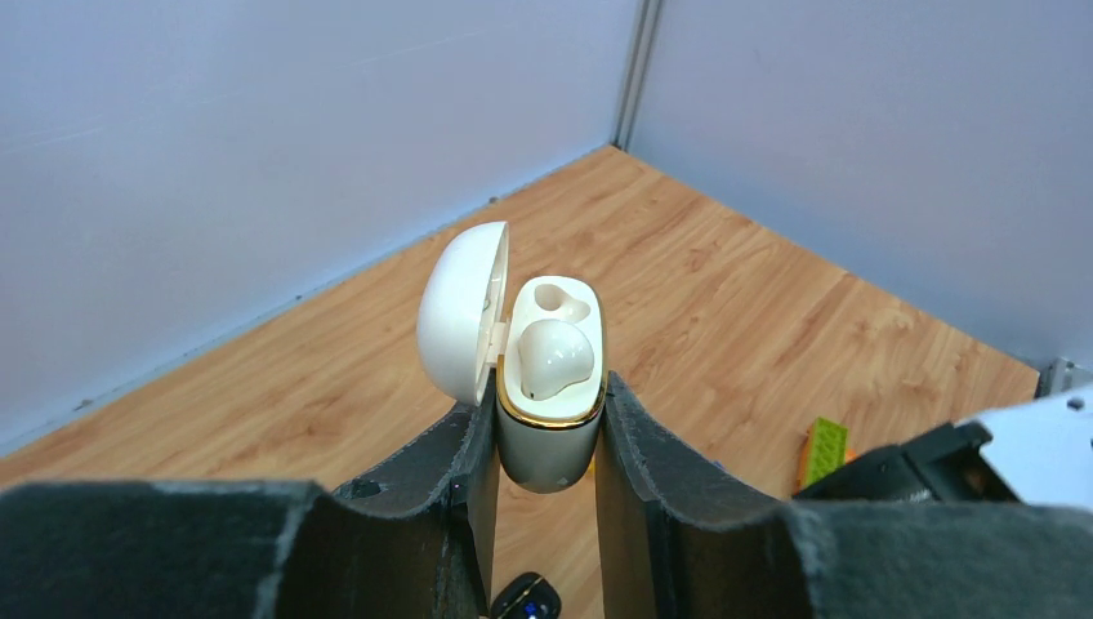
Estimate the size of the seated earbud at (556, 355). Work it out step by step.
Physical size ≈ 1.5 cm
Opposite edges: (553, 318), (559, 391)
Size in the image = √((559 − 553)² + (391 − 318)²) = 73 px
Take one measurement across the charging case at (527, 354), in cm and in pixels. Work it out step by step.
Physical size ≈ 4.9 cm
Opposite edges: (444, 251), (596, 438)
Size in the image = √((596 − 444)² + (438 − 251)²) = 241 px
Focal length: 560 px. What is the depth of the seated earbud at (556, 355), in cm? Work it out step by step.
Distance from the camera = focal length × physical size / size in the image = 560 × 1.5 / 73 = 11.5 cm
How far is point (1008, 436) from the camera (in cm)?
23.0
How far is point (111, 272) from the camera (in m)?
0.484
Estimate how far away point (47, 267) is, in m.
0.446
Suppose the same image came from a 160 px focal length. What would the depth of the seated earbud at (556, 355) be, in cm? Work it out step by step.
Distance from the camera = focal length × physical size / size in the image = 160 × 1.5 / 73 = 3.3 cm
